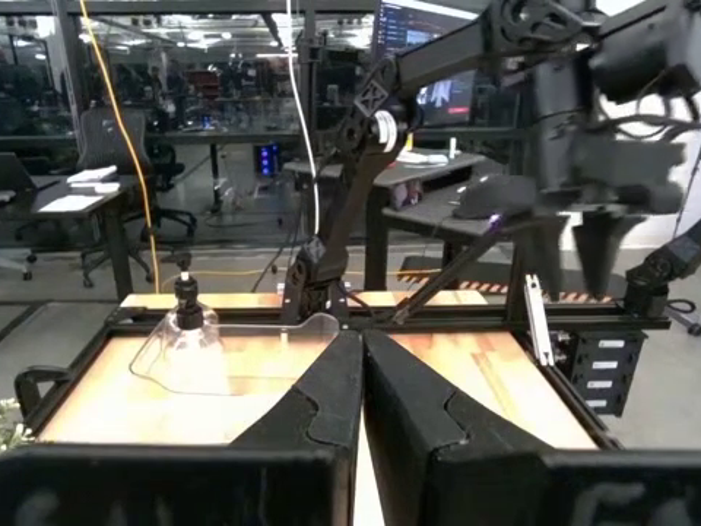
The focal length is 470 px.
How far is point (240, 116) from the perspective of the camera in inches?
132.27

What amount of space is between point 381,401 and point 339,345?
0.016m

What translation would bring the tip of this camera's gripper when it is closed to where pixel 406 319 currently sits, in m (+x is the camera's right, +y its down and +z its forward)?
(0.097, 0.081, 0.750)

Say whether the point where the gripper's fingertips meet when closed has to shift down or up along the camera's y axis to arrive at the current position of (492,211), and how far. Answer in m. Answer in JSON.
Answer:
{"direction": "up", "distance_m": 0.062}

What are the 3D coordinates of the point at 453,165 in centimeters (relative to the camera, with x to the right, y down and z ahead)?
(33.1, -31.5, 156.6)

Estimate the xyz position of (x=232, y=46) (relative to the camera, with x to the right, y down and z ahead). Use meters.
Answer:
(-0.813, -1.493, 3.211)

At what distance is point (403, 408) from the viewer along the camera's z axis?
0.228 ft

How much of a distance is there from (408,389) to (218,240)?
3.596m

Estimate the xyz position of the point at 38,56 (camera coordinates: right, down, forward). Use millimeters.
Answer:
(-2103, -1395, 3035)

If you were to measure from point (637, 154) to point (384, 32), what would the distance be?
105.8 centimetres

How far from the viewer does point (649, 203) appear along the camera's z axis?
407 millimetres

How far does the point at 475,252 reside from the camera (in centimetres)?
79.0

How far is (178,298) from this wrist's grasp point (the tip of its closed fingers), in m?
0.486

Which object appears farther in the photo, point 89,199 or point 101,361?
point 89,199

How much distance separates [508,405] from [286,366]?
0.334 m

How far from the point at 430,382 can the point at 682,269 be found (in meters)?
0.920

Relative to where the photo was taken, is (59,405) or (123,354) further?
(123,354)

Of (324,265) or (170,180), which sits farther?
(170,180)

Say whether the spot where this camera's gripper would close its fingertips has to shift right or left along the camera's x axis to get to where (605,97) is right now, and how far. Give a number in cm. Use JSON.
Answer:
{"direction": "right", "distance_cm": 20.3}

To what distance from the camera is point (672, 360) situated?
2.187 metres

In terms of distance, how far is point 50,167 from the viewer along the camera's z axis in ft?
10.170

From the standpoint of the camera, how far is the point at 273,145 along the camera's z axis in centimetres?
348.1

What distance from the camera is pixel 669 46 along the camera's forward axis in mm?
351

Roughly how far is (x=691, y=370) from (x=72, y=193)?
2778mm

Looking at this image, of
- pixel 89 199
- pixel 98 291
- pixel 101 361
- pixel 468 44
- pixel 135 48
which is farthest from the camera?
pixel 135 48

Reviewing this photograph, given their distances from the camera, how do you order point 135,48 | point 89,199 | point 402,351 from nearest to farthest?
point 402,351
point 89,199
point 135,48

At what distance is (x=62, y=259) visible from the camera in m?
3.147
